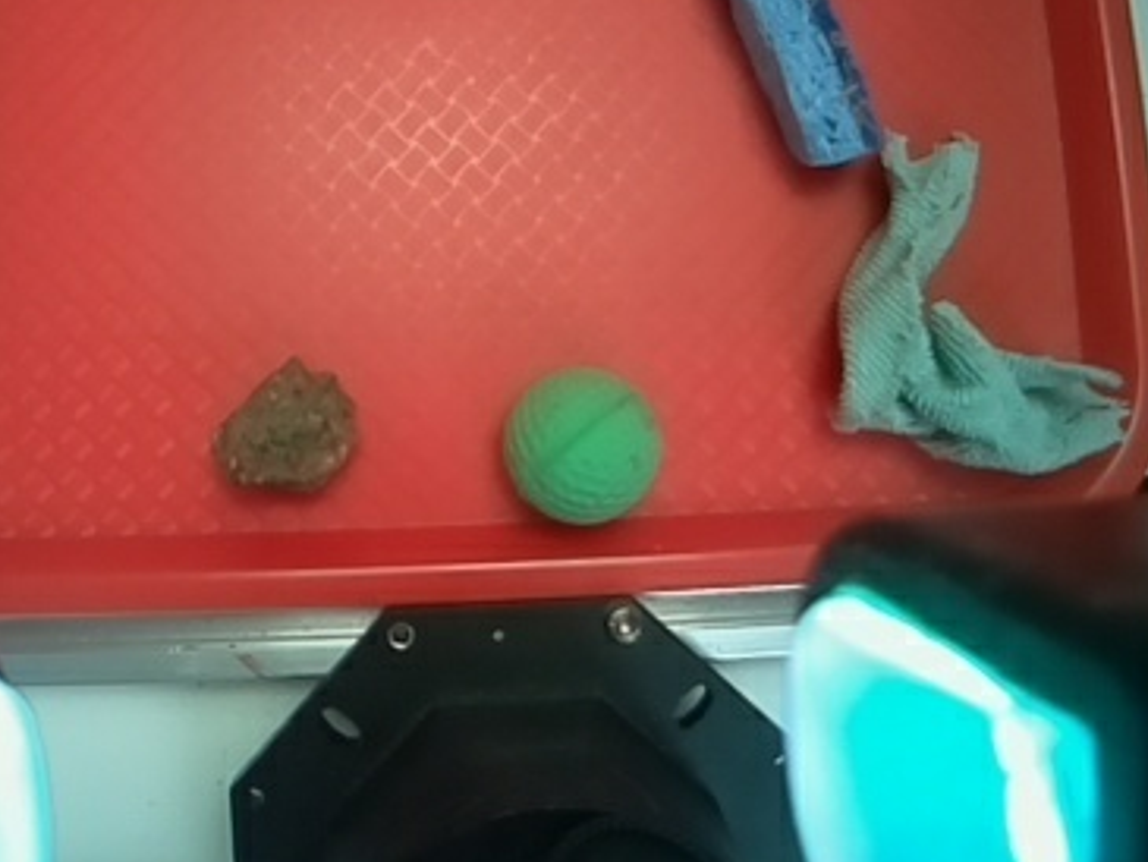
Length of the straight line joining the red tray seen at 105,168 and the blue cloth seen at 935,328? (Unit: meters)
0.237
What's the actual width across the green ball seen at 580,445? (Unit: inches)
1.5
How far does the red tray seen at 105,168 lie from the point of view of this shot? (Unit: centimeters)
29.6
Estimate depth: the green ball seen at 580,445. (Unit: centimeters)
26.5
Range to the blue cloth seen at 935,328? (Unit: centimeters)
28.1
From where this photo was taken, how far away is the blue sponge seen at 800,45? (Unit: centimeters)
27.4
